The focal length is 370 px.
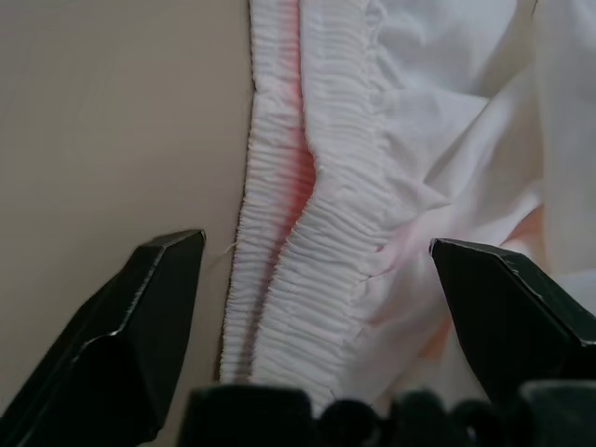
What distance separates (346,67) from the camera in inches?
4.48

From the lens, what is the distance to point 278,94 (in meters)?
0.111

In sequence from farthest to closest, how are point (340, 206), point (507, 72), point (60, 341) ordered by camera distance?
point (507, 72)
point (340, 206)
point (60, 341)

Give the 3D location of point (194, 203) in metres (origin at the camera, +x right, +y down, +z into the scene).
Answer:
(-0.027, -0.005, 0.099)

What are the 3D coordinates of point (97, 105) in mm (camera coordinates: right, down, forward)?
(-50, -30, 93)

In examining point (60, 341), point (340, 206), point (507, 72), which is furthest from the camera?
point (507, 72)

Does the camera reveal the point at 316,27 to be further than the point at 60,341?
Yes

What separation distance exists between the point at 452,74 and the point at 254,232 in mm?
84

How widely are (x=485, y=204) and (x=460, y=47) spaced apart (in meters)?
0.053

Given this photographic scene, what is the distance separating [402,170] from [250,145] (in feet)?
0.147

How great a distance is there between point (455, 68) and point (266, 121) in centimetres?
6.7

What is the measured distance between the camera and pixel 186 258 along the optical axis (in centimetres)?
8.4

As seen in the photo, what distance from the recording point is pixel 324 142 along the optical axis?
0.338ft

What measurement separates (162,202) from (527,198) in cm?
11.1

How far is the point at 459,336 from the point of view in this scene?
85mm

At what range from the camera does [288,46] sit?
115 millimetres

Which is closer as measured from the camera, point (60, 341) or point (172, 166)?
point (60, 341)

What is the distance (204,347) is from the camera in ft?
0.311

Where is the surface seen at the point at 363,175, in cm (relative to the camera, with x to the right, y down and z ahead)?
(1.9, -1.3, 10.2)

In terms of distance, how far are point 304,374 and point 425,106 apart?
0.086m

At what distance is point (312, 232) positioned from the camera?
0.323 ft

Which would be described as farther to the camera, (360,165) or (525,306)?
(360,165)

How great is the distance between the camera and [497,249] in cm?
7.9
